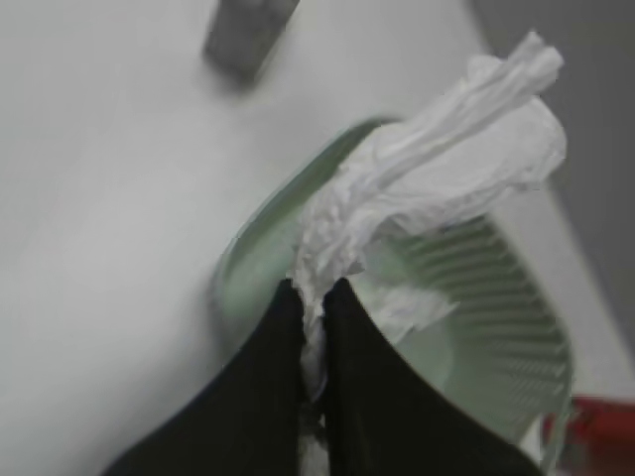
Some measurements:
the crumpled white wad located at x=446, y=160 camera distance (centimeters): 12.1
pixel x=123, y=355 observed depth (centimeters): 27.5
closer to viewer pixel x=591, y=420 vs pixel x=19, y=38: pixel x=19, y=38
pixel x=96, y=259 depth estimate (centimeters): 27.6
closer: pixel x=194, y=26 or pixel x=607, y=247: pixel x=194, y=26
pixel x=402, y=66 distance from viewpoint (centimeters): 34.7
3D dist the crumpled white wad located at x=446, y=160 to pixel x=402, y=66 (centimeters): 24.6
